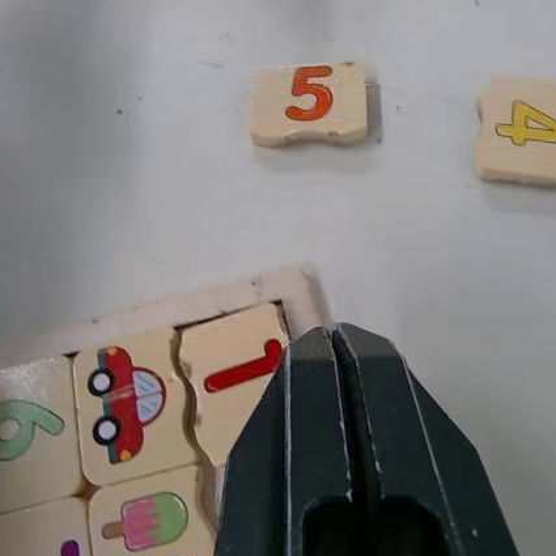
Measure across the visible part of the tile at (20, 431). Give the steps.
Physical size ≈ 3.5 cm
Opposite edges: (13, 368), (29, 505)
Size in pixels = √((29 − 13)² + (505 − 368)²) = 138 px
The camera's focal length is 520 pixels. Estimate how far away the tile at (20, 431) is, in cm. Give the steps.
Distance = focal length × physical size ÷ size in pixels = 520 × 3.5 ÷ 138 = 13.2 cm
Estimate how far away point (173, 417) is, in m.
0.127
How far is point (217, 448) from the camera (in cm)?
12.4
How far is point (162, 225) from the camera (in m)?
0.151
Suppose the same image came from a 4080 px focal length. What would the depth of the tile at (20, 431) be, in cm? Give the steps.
Distance = focal length × physical size ÷ size in pixels = 4080 × 3.5 ÷ 138 = 103.5 cm
